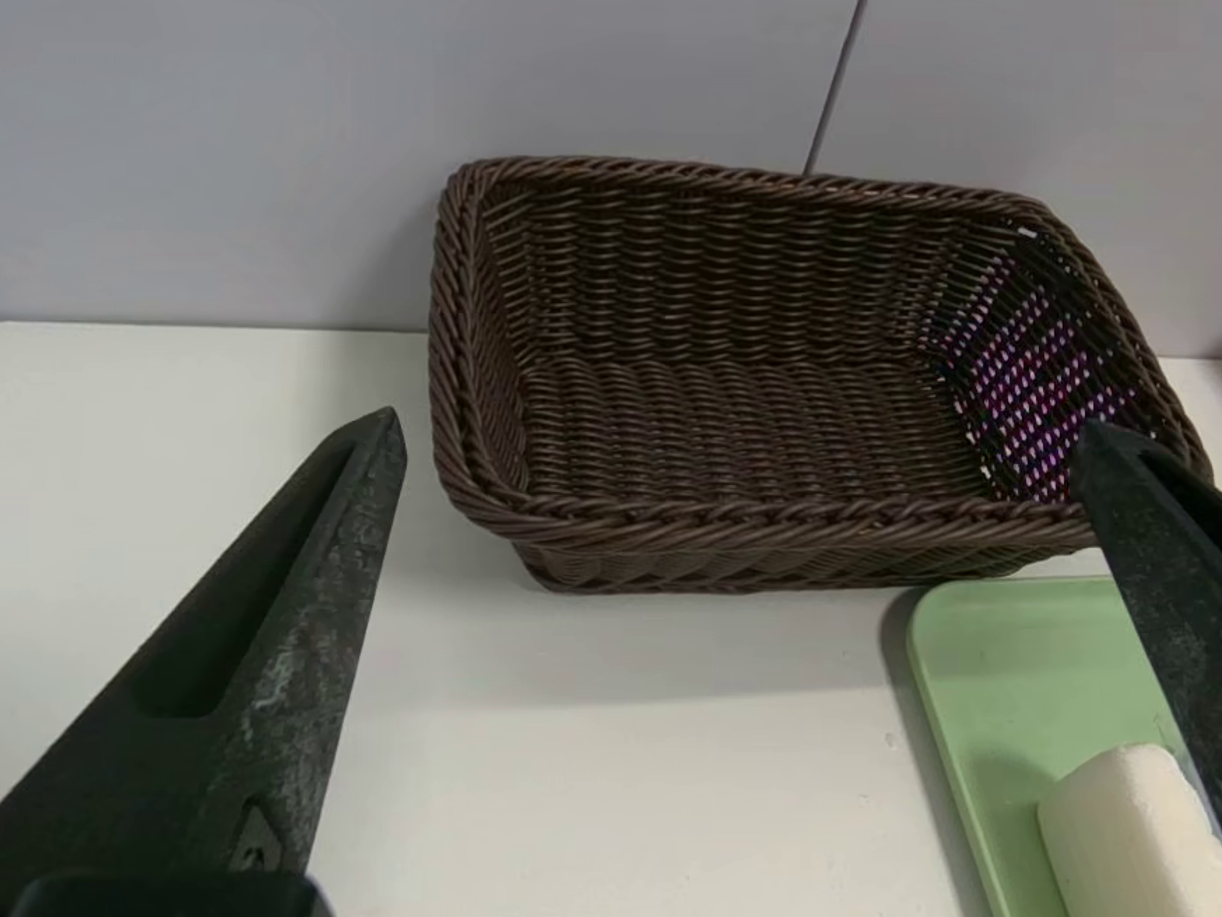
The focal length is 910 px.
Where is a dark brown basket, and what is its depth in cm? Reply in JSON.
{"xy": [751, 522], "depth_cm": 29.6}
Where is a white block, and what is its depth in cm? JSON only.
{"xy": [1143, 845], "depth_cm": 29.2}
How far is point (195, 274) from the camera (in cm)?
42.2
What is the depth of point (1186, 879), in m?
0.281
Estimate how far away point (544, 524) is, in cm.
28.3
